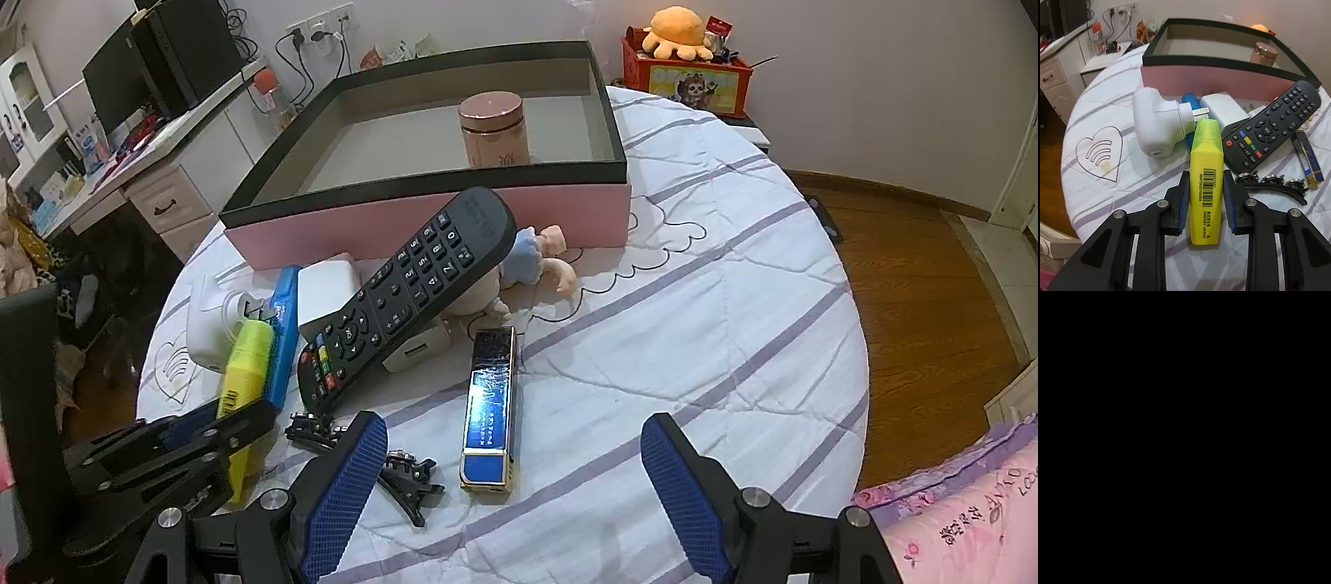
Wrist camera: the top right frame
How far away does the black hair clip located at (1271, 183) sit from the point where this was shot? Tell me briefly.
The depth is 13.3 centimetres.
How far away does the black remote located at (1273, 125) sit from the point where this was shot? Tell me briefly.
The depth is 14.5 centimetres.
How far away does the white plug adapter located at (1155, 125) sit from the point where this was shot? Tell me briefly.
The depth is 11.2 centimetres.
How far away does the yellow highlighter located at (1207, 171) sit from the point where this was shot? Tell me briefly.
The depth is 10.5 centimetres.
For a 1 centimetre opening, is the yellow highlighter located at (1207, 171) narrow enough? (Y/N)
N
